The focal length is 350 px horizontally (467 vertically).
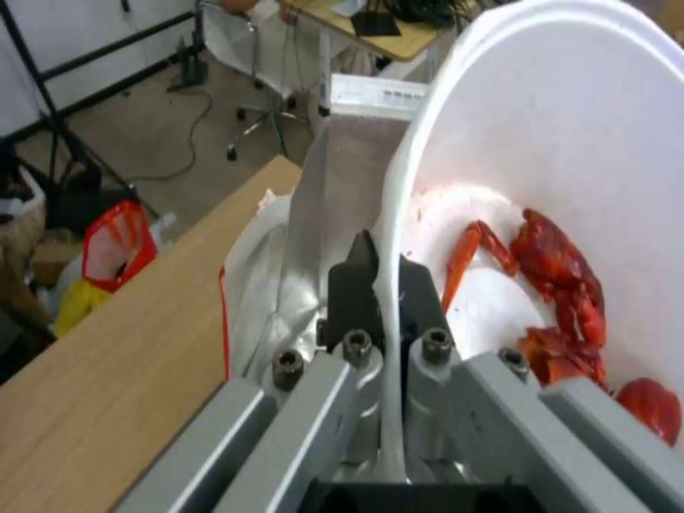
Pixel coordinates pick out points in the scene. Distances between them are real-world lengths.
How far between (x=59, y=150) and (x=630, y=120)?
8.783ft

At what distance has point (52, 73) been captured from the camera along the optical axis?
78.74 inches

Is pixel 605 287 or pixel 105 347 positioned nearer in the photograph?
pixel 605 287

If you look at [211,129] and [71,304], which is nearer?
[71,304]

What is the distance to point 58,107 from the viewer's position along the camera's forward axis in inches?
91.80

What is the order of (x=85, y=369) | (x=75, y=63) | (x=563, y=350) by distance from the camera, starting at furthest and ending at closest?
(x=75, y=63) > (x=85, y=369) > (x=563, y=350)

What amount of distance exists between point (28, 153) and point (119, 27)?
898mm

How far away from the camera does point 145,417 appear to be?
520 millimetres

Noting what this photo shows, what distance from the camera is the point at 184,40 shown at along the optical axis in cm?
283.0

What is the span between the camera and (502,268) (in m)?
0.214

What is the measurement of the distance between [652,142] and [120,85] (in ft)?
10.350

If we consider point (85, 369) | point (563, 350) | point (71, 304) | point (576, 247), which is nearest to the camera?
point (563, 350)

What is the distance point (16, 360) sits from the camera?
765mm

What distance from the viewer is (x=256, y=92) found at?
2.662 m

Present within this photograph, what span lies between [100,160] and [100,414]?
1.741 meters

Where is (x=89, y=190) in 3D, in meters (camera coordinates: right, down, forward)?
(-1.389, -0.270, 1.881)

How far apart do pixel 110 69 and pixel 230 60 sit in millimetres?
1242

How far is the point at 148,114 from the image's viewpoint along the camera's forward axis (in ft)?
8.064

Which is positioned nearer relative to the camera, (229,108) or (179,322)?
(179,322)

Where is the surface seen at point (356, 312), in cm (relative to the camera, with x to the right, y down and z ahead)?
(0.5, 1.4, 11.3)

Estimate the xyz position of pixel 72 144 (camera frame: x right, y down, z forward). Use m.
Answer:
(-1.379, -0.428, 1.747)

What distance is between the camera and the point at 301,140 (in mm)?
2328

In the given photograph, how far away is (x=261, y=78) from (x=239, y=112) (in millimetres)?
684
